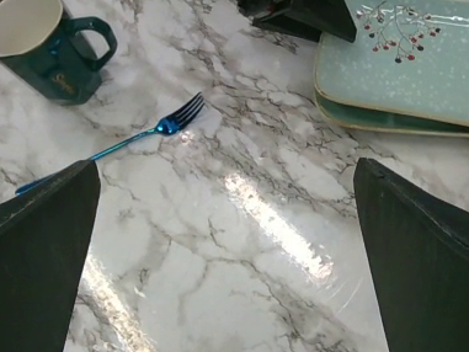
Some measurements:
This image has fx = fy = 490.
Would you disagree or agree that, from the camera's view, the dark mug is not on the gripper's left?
Disagree
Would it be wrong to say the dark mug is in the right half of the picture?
Yes
